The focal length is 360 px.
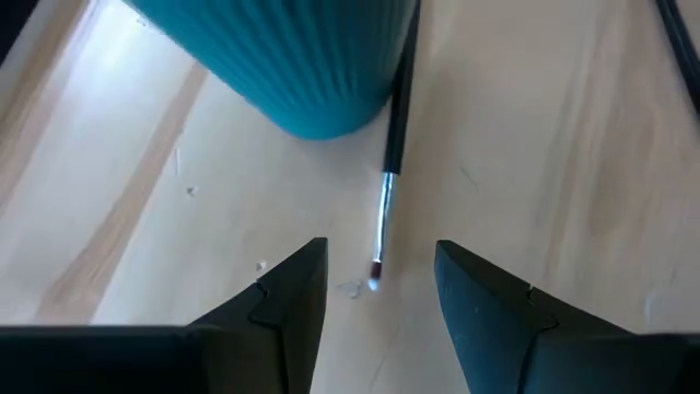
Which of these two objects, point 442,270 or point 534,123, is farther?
point 534,123

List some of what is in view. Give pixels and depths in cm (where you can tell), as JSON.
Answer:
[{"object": "cup", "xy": [293, 59]}, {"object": "thin brush", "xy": [391, 176], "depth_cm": 12.7}]

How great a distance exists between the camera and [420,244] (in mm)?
121

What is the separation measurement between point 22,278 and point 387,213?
0.468 feet

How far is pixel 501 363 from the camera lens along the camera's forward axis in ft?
0.23

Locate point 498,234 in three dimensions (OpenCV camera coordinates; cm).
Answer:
(4.9, 1.2, 11.8)

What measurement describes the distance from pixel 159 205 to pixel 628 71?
17.9cm

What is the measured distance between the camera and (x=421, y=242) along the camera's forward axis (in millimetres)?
121

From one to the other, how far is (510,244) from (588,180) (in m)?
0.04

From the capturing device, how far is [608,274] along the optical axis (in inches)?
4.41

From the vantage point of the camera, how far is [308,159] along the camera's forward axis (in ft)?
0.43

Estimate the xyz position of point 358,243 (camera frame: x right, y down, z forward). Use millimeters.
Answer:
(2, 15, 123)

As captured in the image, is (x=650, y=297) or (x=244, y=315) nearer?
(x=244, y=315)

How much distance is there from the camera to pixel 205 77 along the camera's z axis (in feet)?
0.47

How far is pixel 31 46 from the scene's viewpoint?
159 mm

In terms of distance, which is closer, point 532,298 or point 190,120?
point 532,298

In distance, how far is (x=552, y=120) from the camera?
0.12 meters

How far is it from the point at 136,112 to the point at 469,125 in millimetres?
133
